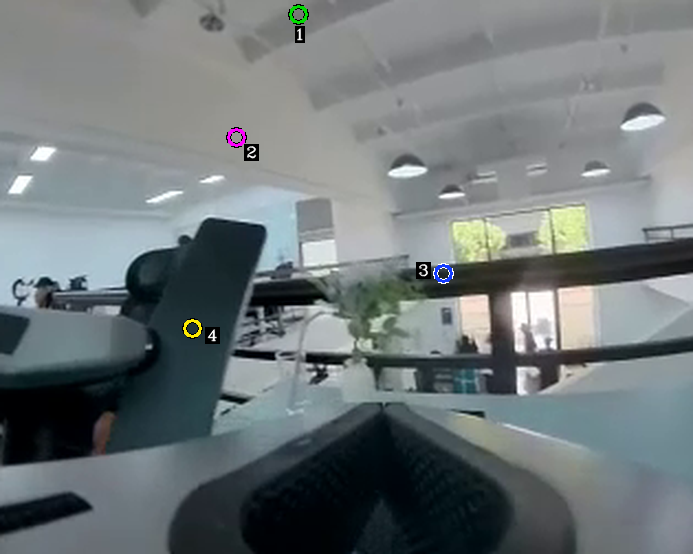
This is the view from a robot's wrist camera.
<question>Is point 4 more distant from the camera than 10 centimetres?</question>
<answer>yep</answer>
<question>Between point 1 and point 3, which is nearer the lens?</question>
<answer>point 3</answer>
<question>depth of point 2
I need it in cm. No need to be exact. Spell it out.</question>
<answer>three hundred eighty-five centimetres</answer>
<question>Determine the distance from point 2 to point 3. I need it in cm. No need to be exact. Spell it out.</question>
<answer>three hundred ninety centimetres</answer>
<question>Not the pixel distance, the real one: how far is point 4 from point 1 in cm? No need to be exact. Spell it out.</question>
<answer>three hundred ninety-two centimetres</answer>
